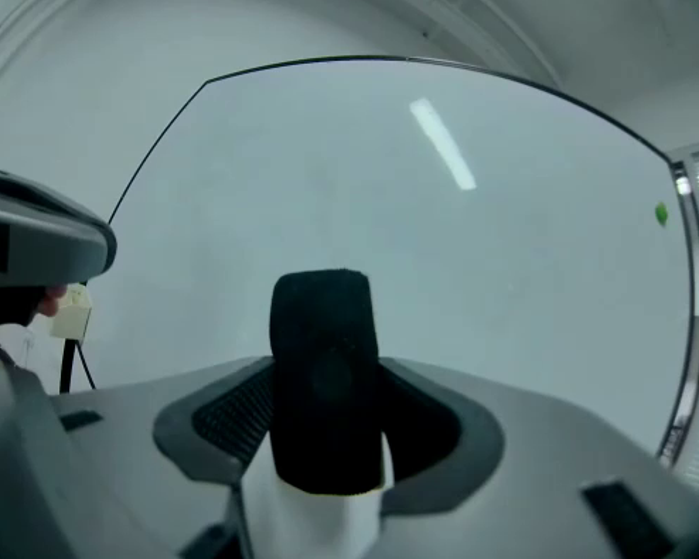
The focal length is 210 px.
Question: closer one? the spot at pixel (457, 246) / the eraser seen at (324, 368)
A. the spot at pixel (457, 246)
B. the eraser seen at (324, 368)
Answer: B

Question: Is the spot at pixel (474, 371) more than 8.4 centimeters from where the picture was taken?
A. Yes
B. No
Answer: A

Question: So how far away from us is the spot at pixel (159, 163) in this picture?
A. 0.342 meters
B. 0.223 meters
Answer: A

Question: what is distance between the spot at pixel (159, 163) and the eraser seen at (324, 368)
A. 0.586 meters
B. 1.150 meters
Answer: A

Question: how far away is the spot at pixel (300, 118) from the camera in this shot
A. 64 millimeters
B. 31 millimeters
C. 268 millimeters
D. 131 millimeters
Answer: C

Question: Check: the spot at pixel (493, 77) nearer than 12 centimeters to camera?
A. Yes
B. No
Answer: B

